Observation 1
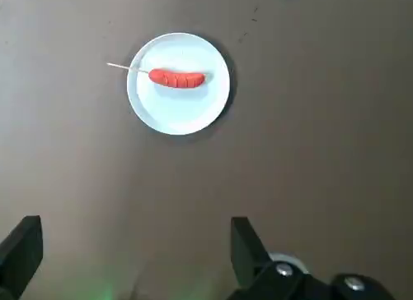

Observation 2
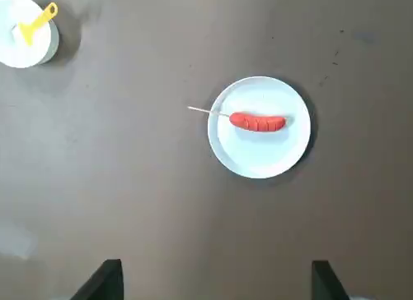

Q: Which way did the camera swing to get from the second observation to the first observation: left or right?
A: right
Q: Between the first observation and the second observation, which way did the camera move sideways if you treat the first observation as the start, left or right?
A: left
